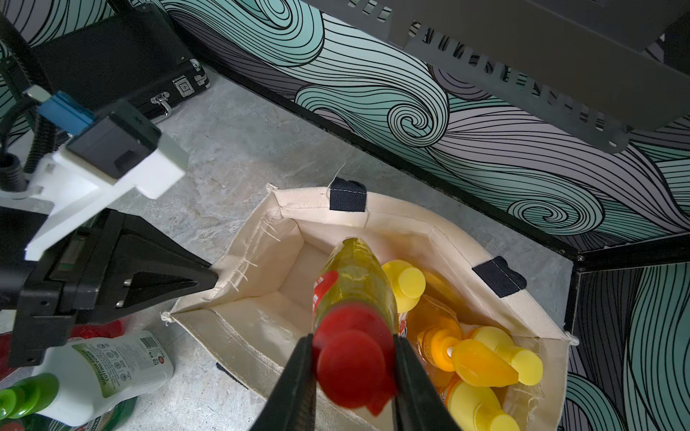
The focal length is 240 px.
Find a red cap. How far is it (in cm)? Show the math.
Location: (353, 346)
Endpoints: (315, 361), (394, 357)
Apparent size = √((394 − 315)² + (361 − 357)²) = 79 px
Physical size ≈ 2.7 cm
Depth = focal length × physical size / apparent size = 240 × 2.7 / 79 = 8.2 cm
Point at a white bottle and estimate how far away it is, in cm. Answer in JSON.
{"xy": [104, 370], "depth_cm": 28.4}
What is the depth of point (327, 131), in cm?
57.1
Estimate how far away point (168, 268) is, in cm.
18.7
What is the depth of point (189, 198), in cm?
47.3
